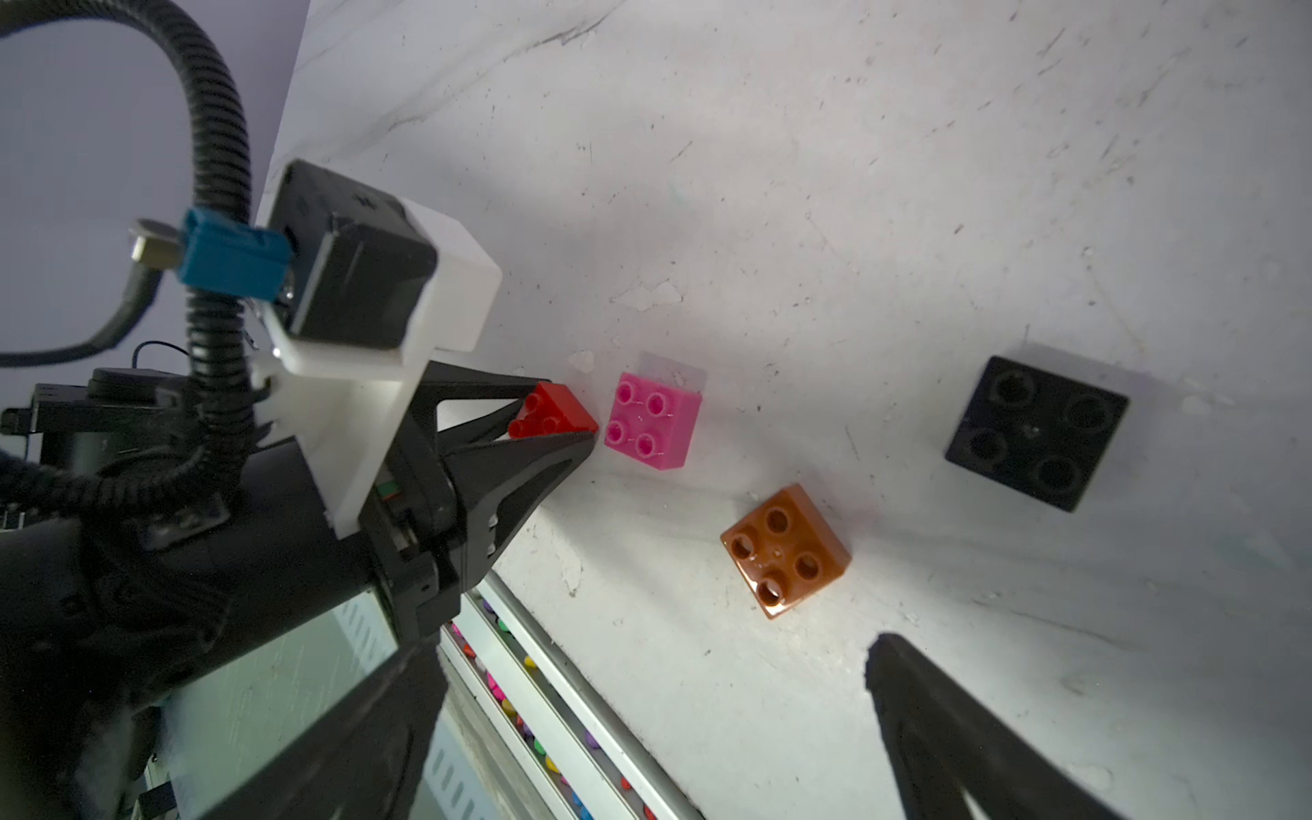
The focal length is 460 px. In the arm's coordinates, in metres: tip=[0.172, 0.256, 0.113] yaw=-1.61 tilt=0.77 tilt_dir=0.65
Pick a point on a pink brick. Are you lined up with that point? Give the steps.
Pink brick: at (652, 421)
Spot straight below the gripper: (766, 580)
Error right in the picture: about -0.047 m
Error up in the picture: about 0.053 m
Picture right, in the arm's axes = (cos(yaw), sin(yaw)) = (cos(-1.61), sin(-1.61)) = (-0.039, -0.999)
Picture up, in the arm's axes = (-sin(yaw), cos(yaw)) = (0.999, -0.039)
Move = error right * picture right + error up * picture up = -0.047 * (-0.039, -0.999) + 0.053 * (0.999, -0.039) = (0.055, 0.045) m
Target = tip + move = (0.172, 0.256) + (0.055, 0.045) = (0.227, 0.301) m
Length of the move = sqrt(0.055^2 + 0.045^2) = 0.071 m
Lined up (within 0.02 m)? 0.071 >= 0.02, so no
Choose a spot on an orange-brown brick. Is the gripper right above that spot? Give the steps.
Orange-brown brick: at (784, 549)
Spot straight below the gripper: (766, 580)
Error right in the picture: about 0.007 m
Error up in the picture: about 0.010 m
Picture right, in the arm's axes = (cos(yaw), sin(yaw)) = (cos(-1.61), sin(-1.61)) = (-0.039, -0.999)
Picture up, in the arm's axes = (-sin(yaw), cos(yaw)) = (0.999, -0.039)
Move = error right * picture right + error up * picture up = 0.007 * (-0.039, -0.999) + 0.010 * (0.999, -0.039) = (0.010, -0.007) m
Target = tip + move = (0.172, 0.256) + (0.010, -0.007) = (0.182, 0.249) m
Length of the move = sqrt(0.010^2 + (-0.007)^2) = 0.012 m
Lined up (within 0.02 m)? 0.012 < 0.02, so yes
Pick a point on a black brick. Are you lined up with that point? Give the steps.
Black brick: at (1034, 433)
Spot straight below the gripper: (766, 580)
Error right in the picture: about 0.075 m
Error up in the picture: about 0.046 m
Picture right, in the arm's axes = (cos(yaw), sin(yaw)) = (cos(-1.61), sin(-1.61)) = (-0.039, -0.999)
Picture up, in the arm's axes = (-sin(yaw), cos(yaw)) = (0.999, -0.039)
Move = error right * picture right + error up * picture up = 0.075 * (-0.039, -0.999) + 0.046 * (0.999, -0.039) = (0.043, -0.077) m
Target = tip + move = (0.172, 0.256) + (0.043, -0.077) = (0.215, 0.179) m
Length of the move = sqrt(0.043^2 + (-0.077)^2) = 0.088 m
Lined up (within 0.02 m)? 0.088 >= 0.02, so no
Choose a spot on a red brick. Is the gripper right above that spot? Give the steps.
Red brick: at (553, 414)
Spot straight below the gripper: (766, 580)
Error right in the picture: about -0.099 m
Error up in the picture: about 0.058 m
Picture right, in the arm's axes = (cos(yaw), sin(yaw)) = (cos(-1.61), sin(-1.61)) = (-0.039, -0.999)
Picture up, in the arm's axes = (-sin(yaw), cos(yaw)) = (0.999, -0.039)
Move = error right * picture right + error up * picture up = -0.099 * (-0.039, -0.999) + 0.058 * (0.999, -0.039) = (0.062, 0.097) m
Target = tip + move = (0.172, 0.256) + (0.062, 0.097) = (0.234, 0.353) m
Length of the move = sqrt(0.062^2 + 0.097^2) = 0.115 m
Lined up (within 0.02 m)? 0.115 >= 0.02, so no
